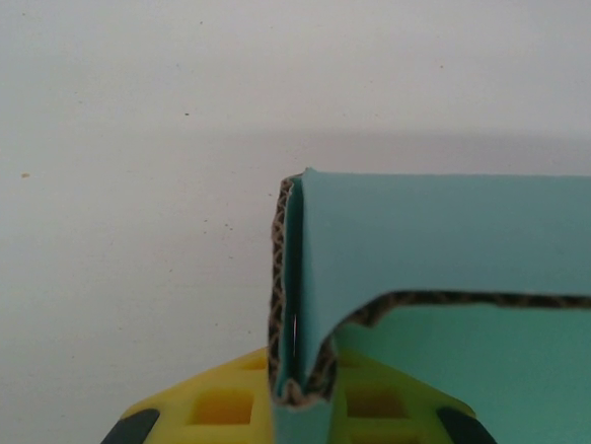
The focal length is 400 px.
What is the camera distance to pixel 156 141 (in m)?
0.204

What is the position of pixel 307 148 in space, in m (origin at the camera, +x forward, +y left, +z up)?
(0.218, -0.007, 0.040)

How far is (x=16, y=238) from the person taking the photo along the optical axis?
0.170 meters

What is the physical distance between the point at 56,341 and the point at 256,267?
0.285ft

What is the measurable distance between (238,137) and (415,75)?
0.127 metres

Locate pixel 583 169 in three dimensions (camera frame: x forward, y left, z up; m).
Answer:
(0.245, -0.174, 0.032)

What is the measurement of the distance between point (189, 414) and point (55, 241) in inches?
5.62

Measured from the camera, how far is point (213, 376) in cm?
7.5

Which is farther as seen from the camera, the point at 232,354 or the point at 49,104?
the point at 49,104

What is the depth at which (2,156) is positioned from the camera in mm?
186

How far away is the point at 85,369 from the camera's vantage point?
0.498 feet

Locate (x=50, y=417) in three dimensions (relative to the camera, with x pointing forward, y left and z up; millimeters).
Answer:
(143, 91, -72)

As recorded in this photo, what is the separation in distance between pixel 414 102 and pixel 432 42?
0.210ft

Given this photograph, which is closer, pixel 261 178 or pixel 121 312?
pixel 121 312

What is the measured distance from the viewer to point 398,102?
245mm

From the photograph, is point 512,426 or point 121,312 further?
point 121,312

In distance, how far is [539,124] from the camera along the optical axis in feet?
0.841

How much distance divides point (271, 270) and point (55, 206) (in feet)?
0.343

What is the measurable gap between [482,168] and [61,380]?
233mm

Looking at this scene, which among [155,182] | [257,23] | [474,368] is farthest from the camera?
[257,23]

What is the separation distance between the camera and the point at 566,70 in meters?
0.287

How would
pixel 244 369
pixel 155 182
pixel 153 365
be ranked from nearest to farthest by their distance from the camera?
pixel 244 369 → pixel 153 365 → pixel 155 182

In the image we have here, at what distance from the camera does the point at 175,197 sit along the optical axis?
0.192 m
